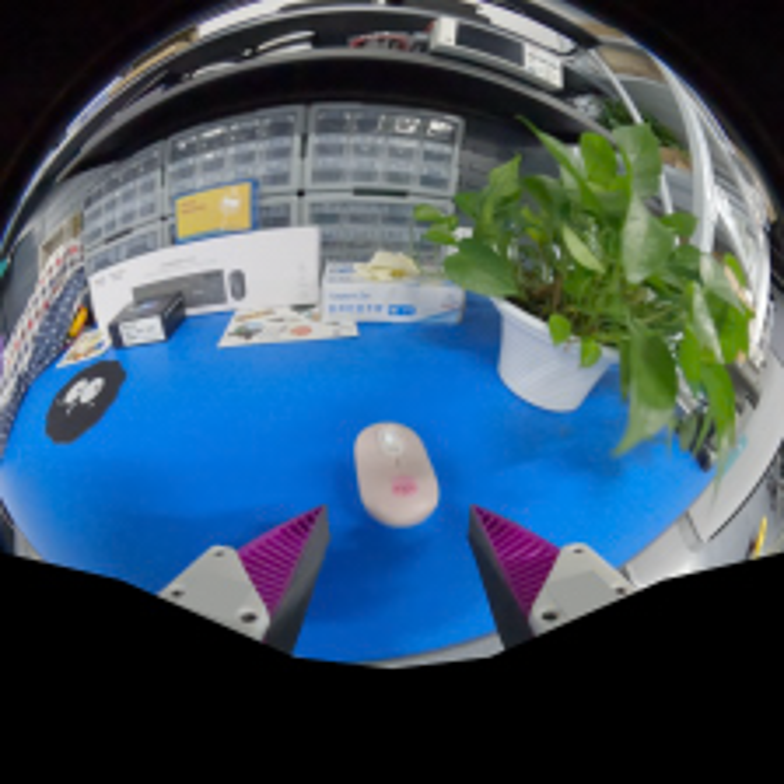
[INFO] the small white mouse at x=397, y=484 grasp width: 5.8 cm
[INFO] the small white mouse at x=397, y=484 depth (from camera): 20.7 cm
